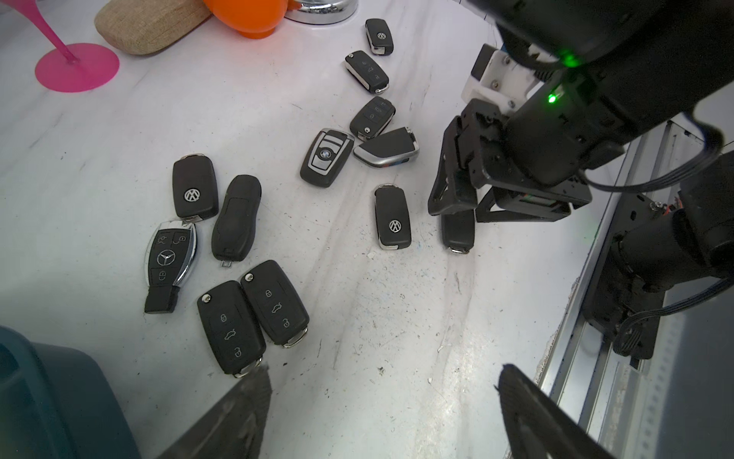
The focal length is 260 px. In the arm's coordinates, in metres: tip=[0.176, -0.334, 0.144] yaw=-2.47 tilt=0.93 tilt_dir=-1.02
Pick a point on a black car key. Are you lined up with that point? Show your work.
Black car key: pixel (271, 295)
Spot straight below the gripper: (353, 370)
Error right in the picture ≈ -0.069 m
Error up in the picture ≈ 0.051 m
Picture right, in the arm's axes = (cos(yaw), sin(yaw)) = (cos(-2.47), sin(-2.47)) = (-0.783, -0.622)
Picture up, in the arm's axes = (-sin(yaw), cos(yaw)) = (0.622, -0.783)
Move = error right × picture right + error up × picture up = -0.069 × (-0.783, -0.622) + 0.051 × (0.622, -0.783) = (0.086, 0.003) m
New position = tip + move = (0.176, -0.334) + (0.086, 0.003) = (0.262, -0.331) m
Distance to move = √(0.086² + 0.003²) = 0.086 m
Lined up (within 0.02 m)? 0.086 ≥ 0.02, so no
